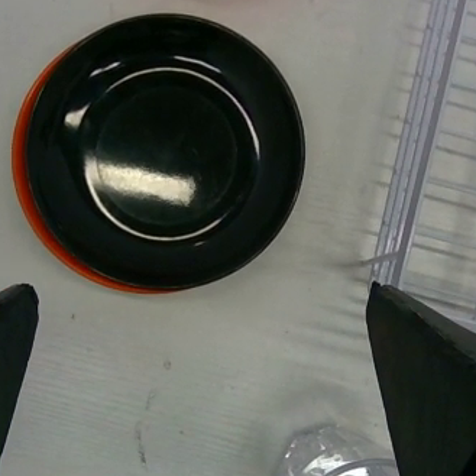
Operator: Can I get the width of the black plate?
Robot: 6 inches
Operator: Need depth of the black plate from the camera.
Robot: 12 inches
